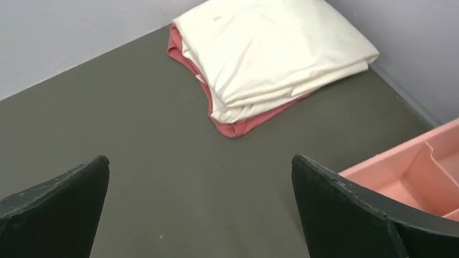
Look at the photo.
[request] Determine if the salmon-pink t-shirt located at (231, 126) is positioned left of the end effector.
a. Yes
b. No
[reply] b
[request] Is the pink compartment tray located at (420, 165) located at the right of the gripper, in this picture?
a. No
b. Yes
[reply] b
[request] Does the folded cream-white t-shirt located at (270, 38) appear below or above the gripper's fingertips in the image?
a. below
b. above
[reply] b
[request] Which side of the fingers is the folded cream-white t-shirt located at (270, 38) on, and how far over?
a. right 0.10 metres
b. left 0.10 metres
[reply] a
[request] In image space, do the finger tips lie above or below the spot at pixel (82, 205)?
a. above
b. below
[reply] a
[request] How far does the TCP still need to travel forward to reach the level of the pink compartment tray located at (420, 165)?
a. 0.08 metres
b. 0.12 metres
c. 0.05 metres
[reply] a
